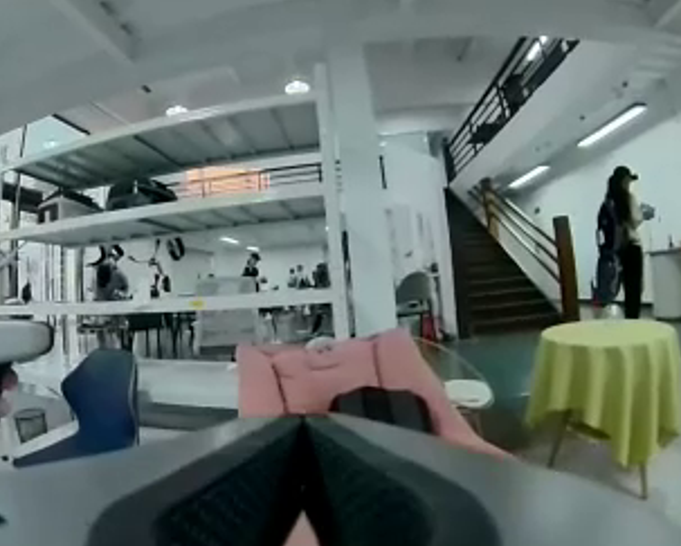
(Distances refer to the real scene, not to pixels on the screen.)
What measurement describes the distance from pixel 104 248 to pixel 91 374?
44.66 inches

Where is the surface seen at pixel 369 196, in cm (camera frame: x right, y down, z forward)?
(15.7, -39.9, 175.0)

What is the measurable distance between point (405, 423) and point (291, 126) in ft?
4.711

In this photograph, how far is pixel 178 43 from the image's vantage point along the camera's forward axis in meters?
1.840

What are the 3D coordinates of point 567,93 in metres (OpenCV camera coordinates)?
(2.483, -1.864, 3.023)

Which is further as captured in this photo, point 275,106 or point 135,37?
point 135,37

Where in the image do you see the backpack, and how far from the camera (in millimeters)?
[374,403], 936 millimeters

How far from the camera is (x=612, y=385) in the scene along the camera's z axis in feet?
3.647

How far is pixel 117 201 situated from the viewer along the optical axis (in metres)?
1.600

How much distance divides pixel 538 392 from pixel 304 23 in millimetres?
2430

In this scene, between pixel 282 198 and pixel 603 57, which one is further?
pixel 603 57

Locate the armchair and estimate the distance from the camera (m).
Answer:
(302, 380), 1.104 m

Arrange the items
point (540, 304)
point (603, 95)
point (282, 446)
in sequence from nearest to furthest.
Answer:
point (282, 446) < point (603, 95) < point (540, 304)

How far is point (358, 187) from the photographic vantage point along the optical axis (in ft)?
5.751

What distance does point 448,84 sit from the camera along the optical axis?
6678 mm

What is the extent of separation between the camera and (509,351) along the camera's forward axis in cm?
296.2

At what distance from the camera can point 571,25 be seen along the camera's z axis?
5.851ft

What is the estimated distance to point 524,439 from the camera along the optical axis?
1.869 m

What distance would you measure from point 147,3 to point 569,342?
2.959 metres
